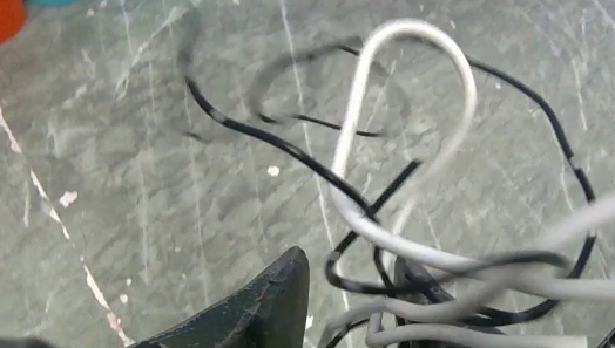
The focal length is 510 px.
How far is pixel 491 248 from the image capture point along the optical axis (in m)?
0.348

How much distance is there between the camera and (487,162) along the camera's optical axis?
382 millimetres

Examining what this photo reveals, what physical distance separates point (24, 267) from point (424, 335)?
9.11 inches

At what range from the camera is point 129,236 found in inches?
10.96

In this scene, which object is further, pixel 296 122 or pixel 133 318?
pixel 296 122

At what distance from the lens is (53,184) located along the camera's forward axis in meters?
0.278

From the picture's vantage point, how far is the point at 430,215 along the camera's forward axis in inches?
13.54

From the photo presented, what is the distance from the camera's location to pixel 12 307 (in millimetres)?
249

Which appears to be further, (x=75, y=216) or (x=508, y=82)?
(x=508, y=82)

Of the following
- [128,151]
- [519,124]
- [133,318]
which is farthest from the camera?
[519,124]

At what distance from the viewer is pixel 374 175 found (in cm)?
34.4

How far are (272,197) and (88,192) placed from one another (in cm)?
9.9

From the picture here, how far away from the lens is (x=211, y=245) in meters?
0.289

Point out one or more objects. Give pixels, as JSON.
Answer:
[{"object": "white strand", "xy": [486, 341]}]

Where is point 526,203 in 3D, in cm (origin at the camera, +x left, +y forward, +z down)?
(-17.1, 37.7, 2.3)

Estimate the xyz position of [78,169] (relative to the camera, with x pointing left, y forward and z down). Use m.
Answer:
(0.120, 0.285, -0.002)

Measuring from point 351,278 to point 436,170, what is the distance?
0.350 ft

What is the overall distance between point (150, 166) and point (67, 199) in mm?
45
